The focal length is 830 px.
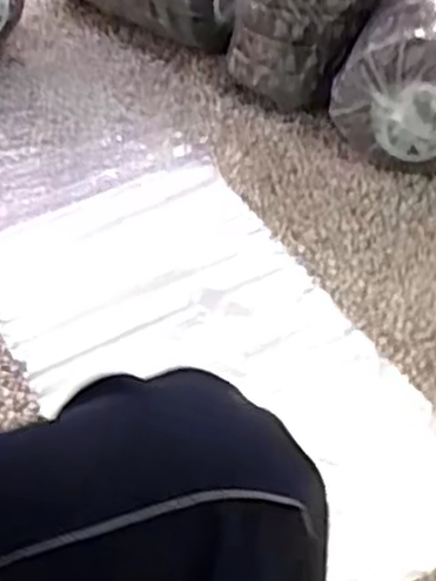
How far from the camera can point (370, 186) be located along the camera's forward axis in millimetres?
1213

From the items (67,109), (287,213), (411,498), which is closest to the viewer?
(411,498)

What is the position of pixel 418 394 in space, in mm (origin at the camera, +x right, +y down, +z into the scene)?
(226, 118, 947)

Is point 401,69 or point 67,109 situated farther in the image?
point 67,109

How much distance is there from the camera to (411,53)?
111.7 centimetres

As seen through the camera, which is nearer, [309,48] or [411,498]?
[411,498]

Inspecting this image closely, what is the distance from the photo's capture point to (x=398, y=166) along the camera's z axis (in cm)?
123.3

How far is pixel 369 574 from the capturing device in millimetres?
804

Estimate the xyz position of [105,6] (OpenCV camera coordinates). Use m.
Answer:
(-0.207, -0.520, 1.523)

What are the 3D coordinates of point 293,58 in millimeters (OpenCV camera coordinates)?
(112, -349, 1259)

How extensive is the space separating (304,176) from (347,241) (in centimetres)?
14.4

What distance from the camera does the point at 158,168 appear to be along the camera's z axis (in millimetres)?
1270

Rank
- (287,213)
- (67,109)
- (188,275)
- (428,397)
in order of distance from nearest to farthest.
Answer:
(428,397) → (188,275) → (287,213) → (67,109)

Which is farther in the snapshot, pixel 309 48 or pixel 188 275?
pixel 309 48

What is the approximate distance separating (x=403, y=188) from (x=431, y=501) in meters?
0.517

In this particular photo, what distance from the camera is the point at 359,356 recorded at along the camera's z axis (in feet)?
3.234

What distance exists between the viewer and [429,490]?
0.864 m

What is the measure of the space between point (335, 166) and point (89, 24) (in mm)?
603

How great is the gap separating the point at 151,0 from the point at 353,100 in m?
0.431

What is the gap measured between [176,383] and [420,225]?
2.693ft

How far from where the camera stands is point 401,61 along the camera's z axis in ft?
3.713

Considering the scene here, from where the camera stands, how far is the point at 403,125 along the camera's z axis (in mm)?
1170

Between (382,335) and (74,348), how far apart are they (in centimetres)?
37.3
